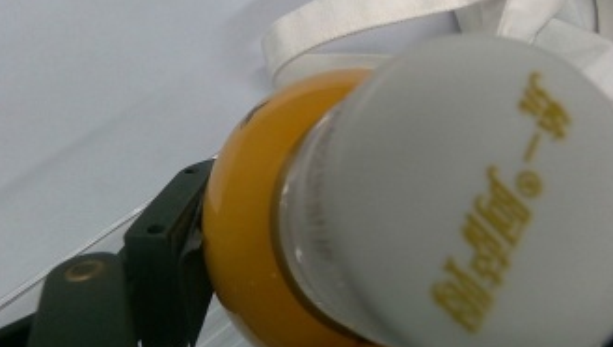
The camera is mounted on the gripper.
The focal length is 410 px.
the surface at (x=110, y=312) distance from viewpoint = 2.6 inches
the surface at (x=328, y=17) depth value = 7.3 inches
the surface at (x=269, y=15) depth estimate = 9.2 inches
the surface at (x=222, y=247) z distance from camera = 3.4 inches
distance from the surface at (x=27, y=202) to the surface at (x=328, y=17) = 6.9 inches
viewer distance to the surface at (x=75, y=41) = 8.4 inches
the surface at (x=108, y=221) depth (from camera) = 8.3 inches
